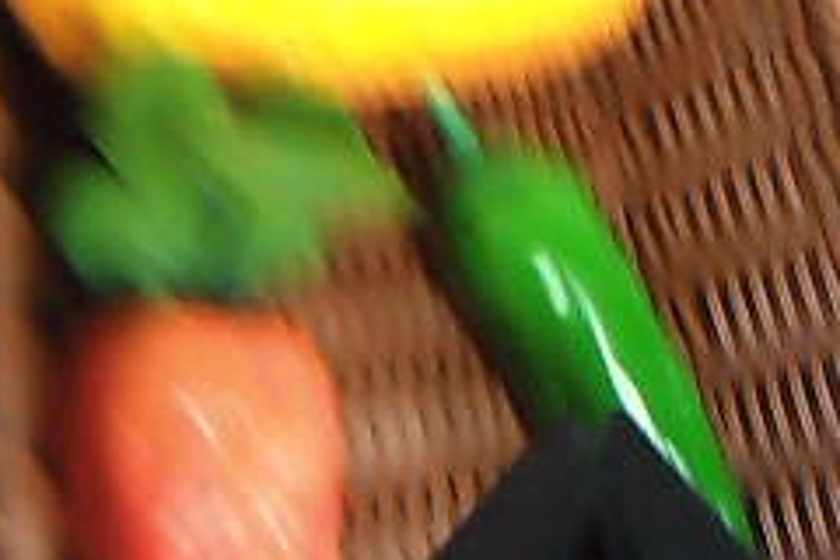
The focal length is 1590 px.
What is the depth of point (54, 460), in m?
0.236
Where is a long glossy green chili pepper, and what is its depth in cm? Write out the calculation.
Pixel: (547, 274)
Edges: (504, 362), (642, 288)
Apparent size = √((642 − 504)² + (362 − 288)²) = 157 px
Actual size ≈ 2.9 cm
Depth = focal length × actual size / apparent size = 1590 × 2.9 / 157 = 29.4 cm
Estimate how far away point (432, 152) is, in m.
0.305
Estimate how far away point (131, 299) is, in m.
0.243
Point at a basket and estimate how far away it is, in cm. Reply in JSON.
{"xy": [733, 134], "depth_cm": 33.8}
